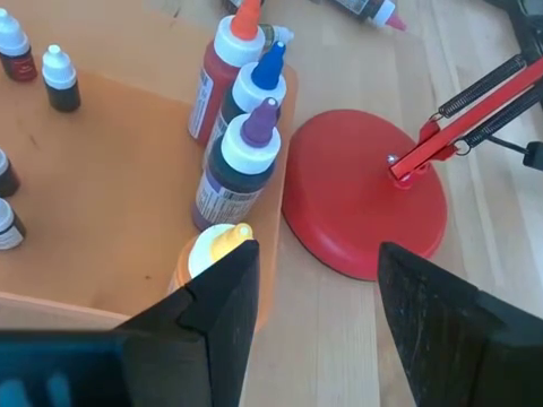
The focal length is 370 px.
Prompt: Which object has the greater depth, the spot at [525, 46] or the spot at [399, 218]?
Response: the spot at [525, 46]

Prompt: Work out whether the spot at [542, 277] or the spot at [359, 162] is the more distant one.
Response: the spot at [542, 277]

Prompt: Estimate how far from the lens the spot at [138, 50] is.
Response: 30.0 cm

Prompt: Give me the range from the camera to the spot at [438, 338].
Response: 7.1 cm

